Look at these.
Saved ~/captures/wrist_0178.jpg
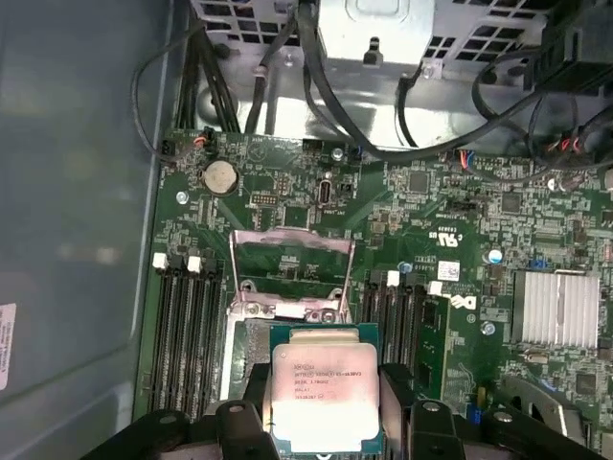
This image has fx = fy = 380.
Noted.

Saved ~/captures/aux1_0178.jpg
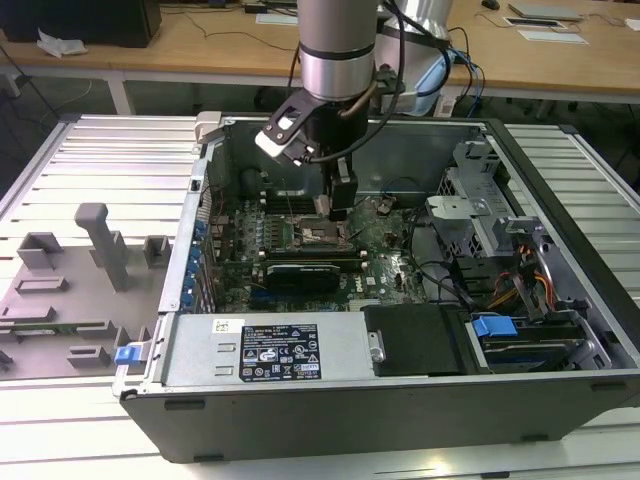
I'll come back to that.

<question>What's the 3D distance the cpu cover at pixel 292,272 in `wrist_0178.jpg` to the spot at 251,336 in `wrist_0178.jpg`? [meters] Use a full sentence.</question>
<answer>The cpu cover at pixel 292,272 in `wrist_0178.jpg` and the spot at 251,336 in `wrist_0178.jpg` sit about 0.045m from each other.</answer>
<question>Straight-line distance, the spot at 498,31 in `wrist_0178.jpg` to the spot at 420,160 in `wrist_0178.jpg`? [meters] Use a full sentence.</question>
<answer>The 3D distance between the spot at 498,31 in `wrist_0178.jpg` and the spot at 420,160 in `wrist_0178.jpg` comes to 0.082m.</answer>
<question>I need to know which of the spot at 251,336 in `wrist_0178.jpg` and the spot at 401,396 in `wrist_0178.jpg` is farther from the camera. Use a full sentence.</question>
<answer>Between the spot at 251,336 in `wrist_0178.jpg` and the spot at 401,396 in `wrist_0178.jpg`, the greater distance from the camera belongs to the spot at 251,336 in `wrist_0178.jpg`.</answer>
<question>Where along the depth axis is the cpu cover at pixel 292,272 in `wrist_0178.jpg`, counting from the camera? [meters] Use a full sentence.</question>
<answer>As far as I can tell, the cpu cover at pixel 292,272 in `wrist_0178.jpg` is 0.234m from the camera.</answer>
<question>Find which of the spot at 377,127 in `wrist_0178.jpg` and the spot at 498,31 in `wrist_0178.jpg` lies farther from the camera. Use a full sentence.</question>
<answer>Of the spot at 377,127 in `wrist_0178.jpg` and the spot at 498,31 in `wrist_0178.jpg`, the one with the larger depth is the spot at 377,127 in `wrist_0178.jpg`.</answer>
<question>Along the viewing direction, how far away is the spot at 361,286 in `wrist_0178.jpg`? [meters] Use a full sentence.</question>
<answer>Seen from the camera, the spot at 361,286 in `wrist_0178.jpg` lies at a depth of 0.233m.</answer>
